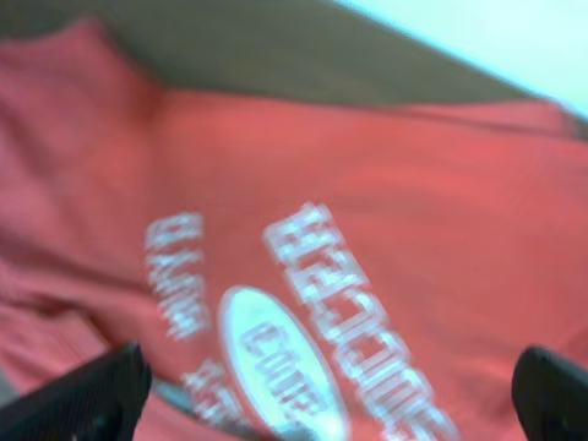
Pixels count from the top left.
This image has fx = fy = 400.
Query: Point 420,234 from point 469,384, distance, in m?
Result: It's about 0.138m.
Query: How far does point 205,276 lie from the point of view of this shot, in m?
Result: 0.338m.
Query: What's the depth to point 520,332, in m?
Result: Depth: 0.351m.
Query: What's the distance from my viewpoint to point 374,165, in m?
Result: It's 0.384m away.
Query: Tell me how far into the scene point 123,152 sits, measured from the camera. Answer in m.
Result: I'd estimate 0.362m.
Query: Camera-to-point 420,234 range, in m?
Result: That's 0.369m.
Query: Looking at this photo, what's the depth of point 377,255, in m?
Result: It's about 0.358m away.
